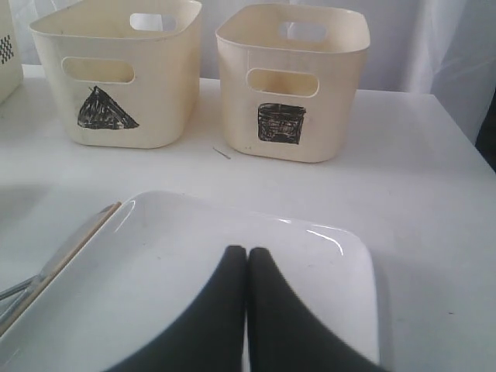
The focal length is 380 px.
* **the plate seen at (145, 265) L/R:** Left
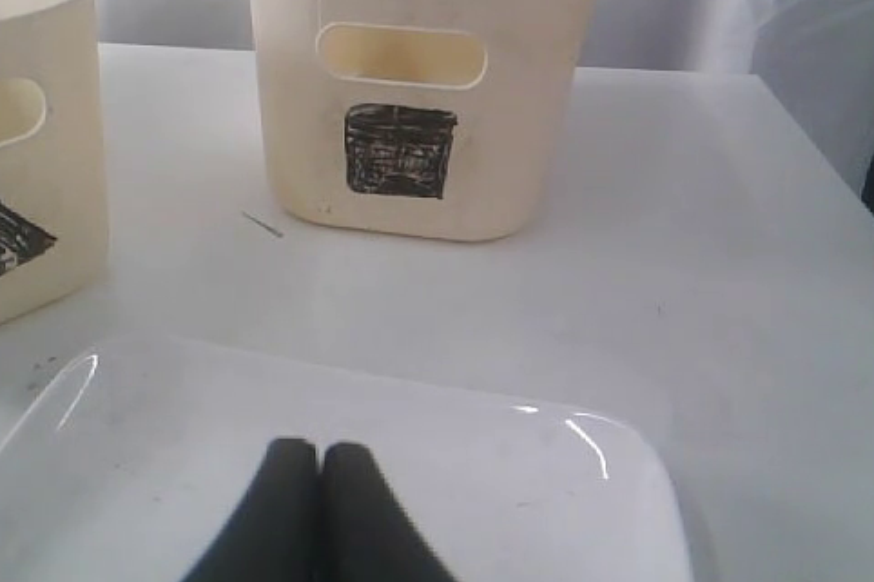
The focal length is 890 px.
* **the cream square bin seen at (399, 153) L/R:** Right
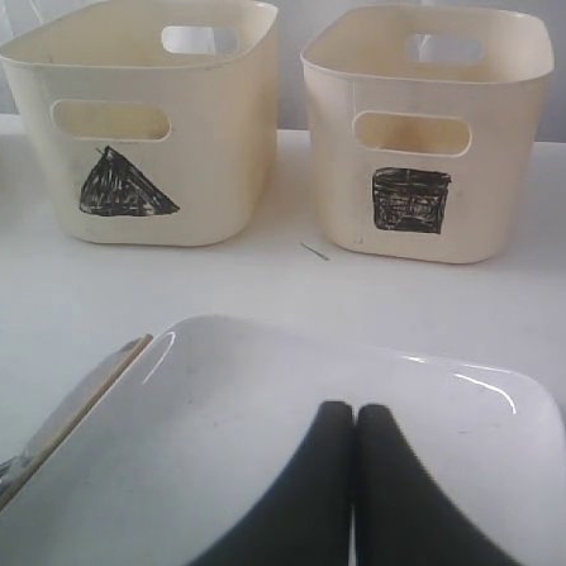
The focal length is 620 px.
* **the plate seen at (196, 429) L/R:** Left
